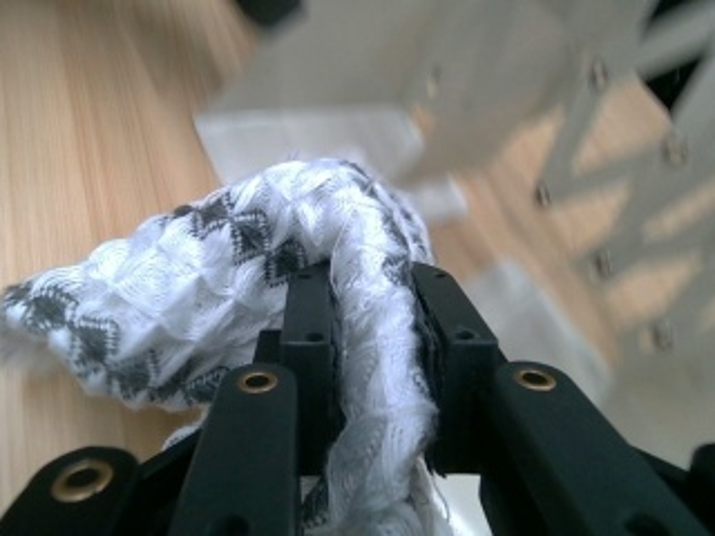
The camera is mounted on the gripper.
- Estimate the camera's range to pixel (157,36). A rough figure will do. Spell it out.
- Twenty-six centimetres
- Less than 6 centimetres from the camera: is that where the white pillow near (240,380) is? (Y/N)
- Not in view
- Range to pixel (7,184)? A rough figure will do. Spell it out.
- Eighteen centimetres
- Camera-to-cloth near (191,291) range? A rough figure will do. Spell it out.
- Ten centimetres
